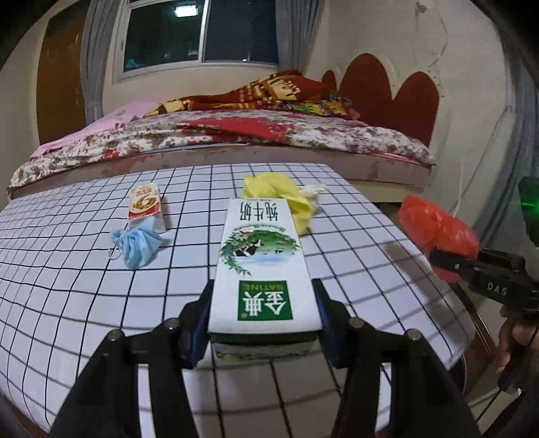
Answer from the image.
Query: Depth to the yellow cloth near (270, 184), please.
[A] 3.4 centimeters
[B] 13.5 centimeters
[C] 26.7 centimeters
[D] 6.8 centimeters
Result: C
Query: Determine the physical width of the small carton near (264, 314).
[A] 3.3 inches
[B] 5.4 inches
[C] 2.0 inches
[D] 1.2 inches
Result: C
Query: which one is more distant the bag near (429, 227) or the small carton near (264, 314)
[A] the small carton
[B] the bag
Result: B
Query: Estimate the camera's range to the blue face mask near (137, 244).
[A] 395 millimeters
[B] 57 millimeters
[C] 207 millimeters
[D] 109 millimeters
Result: C
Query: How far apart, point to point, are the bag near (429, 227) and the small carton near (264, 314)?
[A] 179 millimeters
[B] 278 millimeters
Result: A
